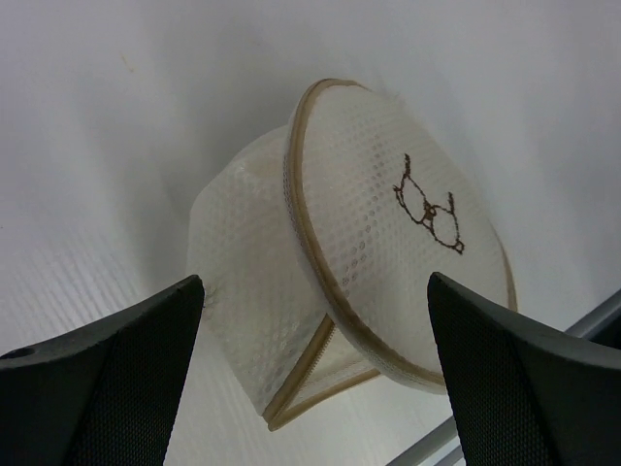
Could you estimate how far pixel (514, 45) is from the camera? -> Maybe 30.0 cm.
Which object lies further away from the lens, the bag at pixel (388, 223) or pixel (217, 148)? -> Probably pixel (217, 148).
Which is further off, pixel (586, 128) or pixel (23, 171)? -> Looks like pixel (586, 128).
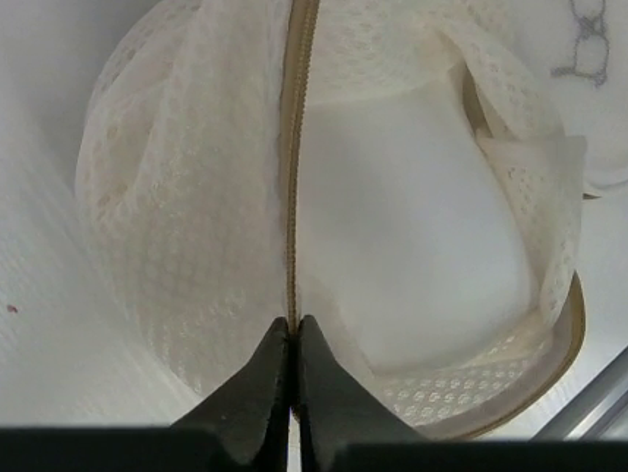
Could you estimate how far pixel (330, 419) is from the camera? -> Maybe 8.2 cm.
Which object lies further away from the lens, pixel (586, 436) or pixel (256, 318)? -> Probably pixel (586, 436).
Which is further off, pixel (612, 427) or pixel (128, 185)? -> Looks like pixel (612, 427).
